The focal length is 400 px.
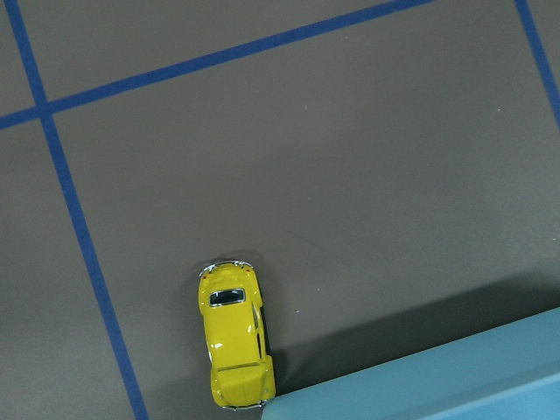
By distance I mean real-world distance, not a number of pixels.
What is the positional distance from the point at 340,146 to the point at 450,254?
0.397ft

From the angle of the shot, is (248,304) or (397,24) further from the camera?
(397,24)

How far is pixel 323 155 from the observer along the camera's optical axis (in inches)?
12.54

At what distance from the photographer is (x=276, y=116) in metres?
0.32

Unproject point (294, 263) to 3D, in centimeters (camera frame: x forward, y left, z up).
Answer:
(31.8, -1.1, -4.4)

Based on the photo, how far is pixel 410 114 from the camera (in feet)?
1.04

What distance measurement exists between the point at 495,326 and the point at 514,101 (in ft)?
0.59

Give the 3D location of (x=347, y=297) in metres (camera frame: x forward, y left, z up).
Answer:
(0.318, -0.053, -0.070)

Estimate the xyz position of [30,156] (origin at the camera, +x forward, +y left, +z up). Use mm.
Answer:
(315, 196, 41)

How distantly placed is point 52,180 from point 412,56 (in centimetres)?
29.9

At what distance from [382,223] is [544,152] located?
0.14 metres

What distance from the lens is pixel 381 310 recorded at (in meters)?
0.32

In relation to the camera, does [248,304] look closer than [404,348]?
Yes

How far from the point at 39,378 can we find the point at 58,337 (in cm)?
3.5

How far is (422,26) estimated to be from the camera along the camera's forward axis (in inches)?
12.53

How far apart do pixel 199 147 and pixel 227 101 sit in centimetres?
4.3

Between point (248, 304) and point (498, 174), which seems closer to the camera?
point (248, 304)

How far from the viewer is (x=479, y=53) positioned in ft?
1.05

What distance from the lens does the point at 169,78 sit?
31.5cm

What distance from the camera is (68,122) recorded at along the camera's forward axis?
1.035 feet

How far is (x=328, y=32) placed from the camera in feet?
1.04
